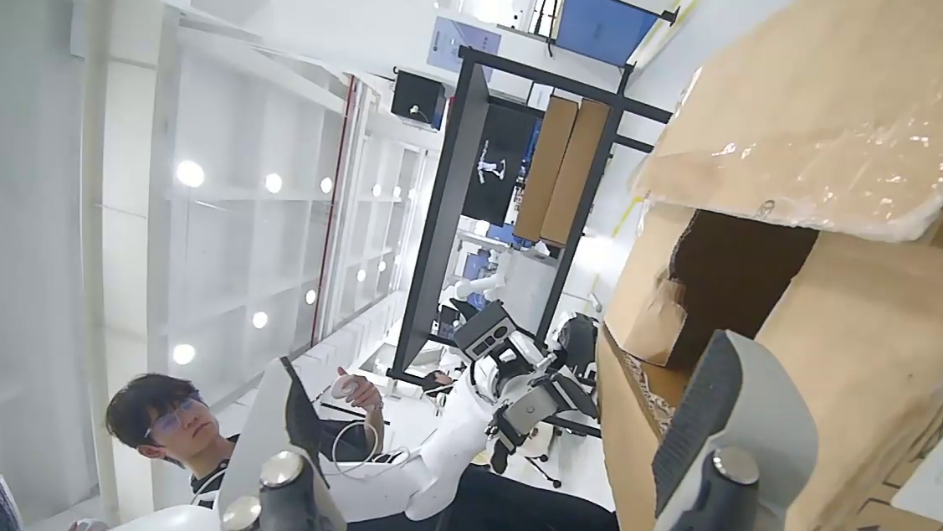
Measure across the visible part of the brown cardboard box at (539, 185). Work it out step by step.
Physical size ≈ 30.4 cm
Edges: (524, 238), (565, 99)
Apparent size = sqrt((565 - 524)^2 + (238 - 99)^2) = 145 px
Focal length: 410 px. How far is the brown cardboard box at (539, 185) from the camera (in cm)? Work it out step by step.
Depth = focal length * physical size / apparent size = 410 * 30.4 / 145 = 86.0 cm
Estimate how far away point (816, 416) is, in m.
0.13
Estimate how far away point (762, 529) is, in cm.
7.7
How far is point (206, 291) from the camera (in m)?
3.87
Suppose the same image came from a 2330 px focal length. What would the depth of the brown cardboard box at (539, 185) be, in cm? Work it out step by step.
Depth = focal length * physical size / apparent size = 2330 * 30.4 / 145 = 488.5 cm
